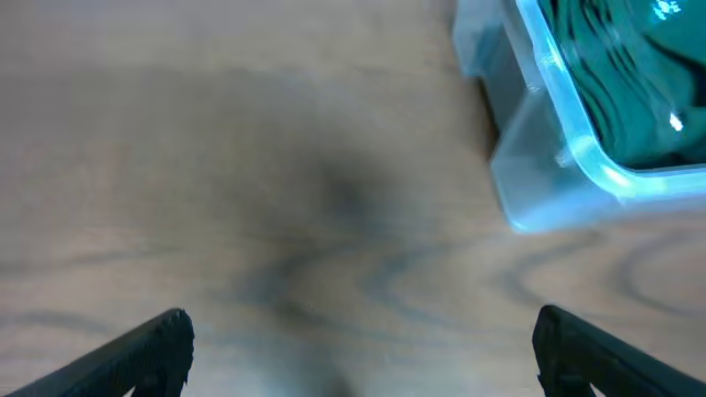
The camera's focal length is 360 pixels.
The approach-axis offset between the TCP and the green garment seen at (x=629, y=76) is 165 millimeters.
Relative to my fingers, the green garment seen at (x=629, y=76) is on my right.
